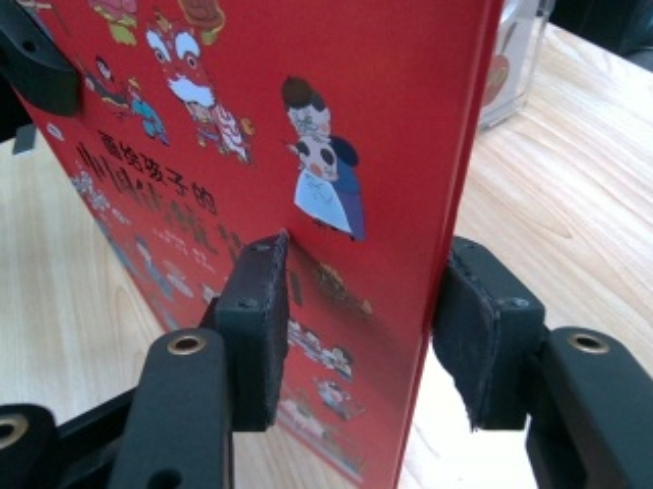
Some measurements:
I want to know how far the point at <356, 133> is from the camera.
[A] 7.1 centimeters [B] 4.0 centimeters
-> A
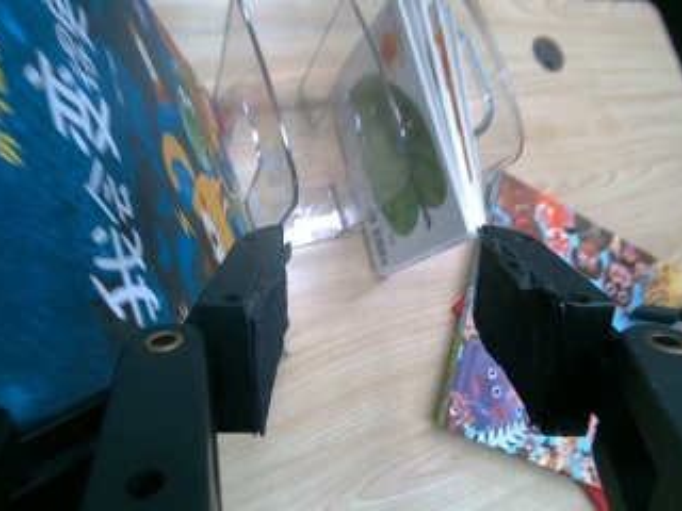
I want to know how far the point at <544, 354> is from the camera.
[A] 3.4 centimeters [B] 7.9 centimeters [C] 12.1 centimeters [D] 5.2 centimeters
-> B
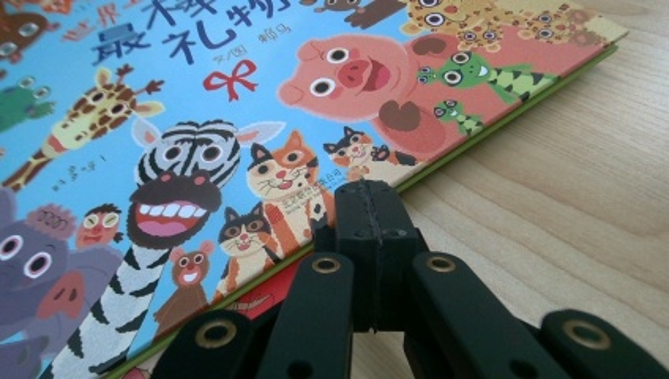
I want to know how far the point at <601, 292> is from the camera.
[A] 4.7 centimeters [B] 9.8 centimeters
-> B
